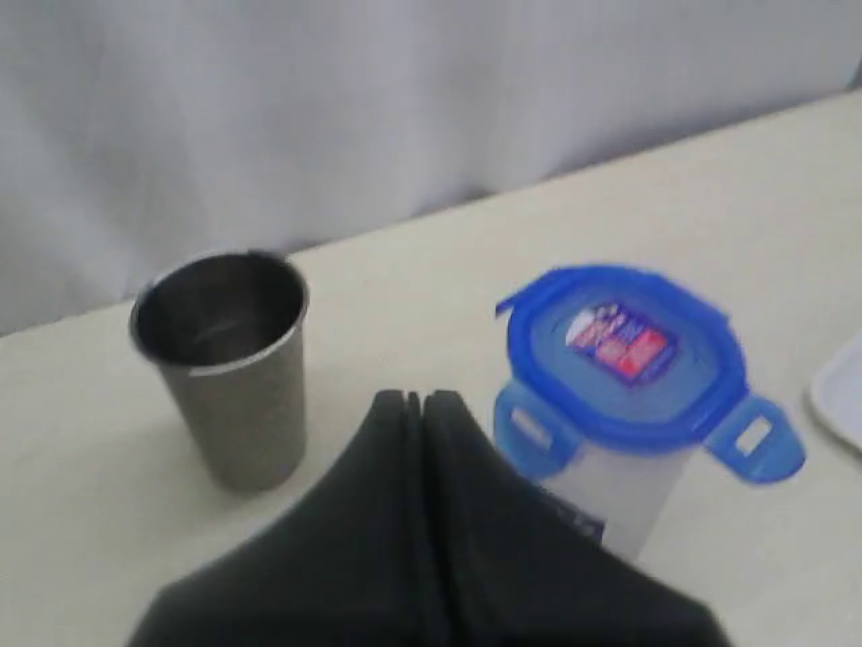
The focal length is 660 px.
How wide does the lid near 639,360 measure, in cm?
8.8 centimetres
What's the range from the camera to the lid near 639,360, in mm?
247 millimetres
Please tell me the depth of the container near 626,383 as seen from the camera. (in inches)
9.4 inches
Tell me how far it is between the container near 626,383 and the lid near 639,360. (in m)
0.013 metres
